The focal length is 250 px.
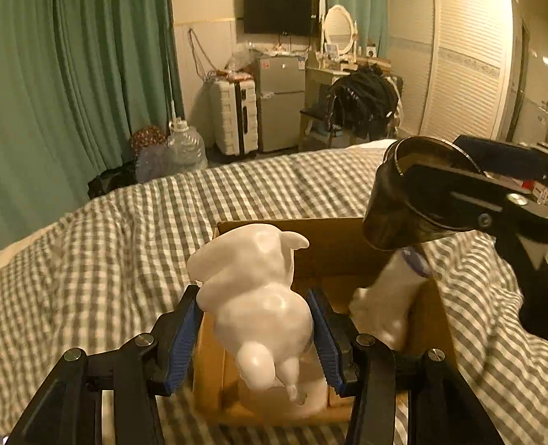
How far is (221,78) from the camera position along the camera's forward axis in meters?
1.628

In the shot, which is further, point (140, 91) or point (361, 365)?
point (140, 91)

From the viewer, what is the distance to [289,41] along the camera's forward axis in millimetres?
1835

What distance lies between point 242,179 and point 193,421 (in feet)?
1.262

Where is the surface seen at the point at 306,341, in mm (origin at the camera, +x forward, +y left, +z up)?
(89, -13, -46)

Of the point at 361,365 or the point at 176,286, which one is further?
the point at 176,286

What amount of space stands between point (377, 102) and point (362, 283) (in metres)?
1.251

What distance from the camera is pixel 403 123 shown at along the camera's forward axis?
2.475 meters

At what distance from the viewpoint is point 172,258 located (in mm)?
312

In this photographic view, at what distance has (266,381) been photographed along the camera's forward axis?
0.234 ft

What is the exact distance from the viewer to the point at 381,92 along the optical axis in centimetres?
119.1

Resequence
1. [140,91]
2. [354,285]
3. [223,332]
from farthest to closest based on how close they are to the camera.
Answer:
[140,91]
[354,285]
[223,332]

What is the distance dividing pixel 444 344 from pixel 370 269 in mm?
153

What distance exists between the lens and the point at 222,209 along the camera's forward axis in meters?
0.391

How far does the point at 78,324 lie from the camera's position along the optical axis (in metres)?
0.178

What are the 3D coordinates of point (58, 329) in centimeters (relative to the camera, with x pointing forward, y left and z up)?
(16.6, 21.3, -10.7)

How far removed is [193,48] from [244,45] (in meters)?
0.424

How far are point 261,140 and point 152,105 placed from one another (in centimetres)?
100.0

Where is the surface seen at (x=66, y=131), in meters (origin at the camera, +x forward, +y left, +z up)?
(1.251, 1.452, 0.670)

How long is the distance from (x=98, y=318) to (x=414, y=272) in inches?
12.25

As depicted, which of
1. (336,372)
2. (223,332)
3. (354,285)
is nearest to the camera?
(336,372)

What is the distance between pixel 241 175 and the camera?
1.509ft

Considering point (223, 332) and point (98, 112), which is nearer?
point (223, 332)
